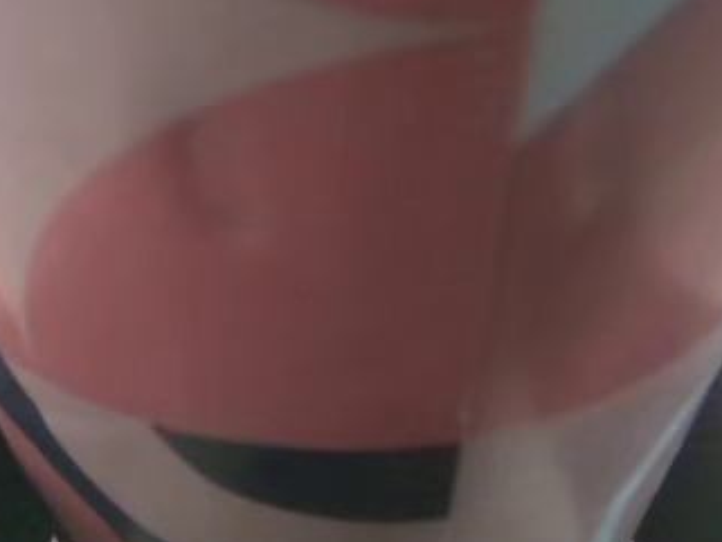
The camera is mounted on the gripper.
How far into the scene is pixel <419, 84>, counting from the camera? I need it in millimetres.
44 millimetres

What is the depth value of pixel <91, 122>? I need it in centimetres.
4.6 centimetres

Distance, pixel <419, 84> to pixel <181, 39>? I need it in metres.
0.012 metres

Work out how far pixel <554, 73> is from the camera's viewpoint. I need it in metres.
0.045 metres

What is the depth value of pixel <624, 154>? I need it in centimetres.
5.0 centimetres

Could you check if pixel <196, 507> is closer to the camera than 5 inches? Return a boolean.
true

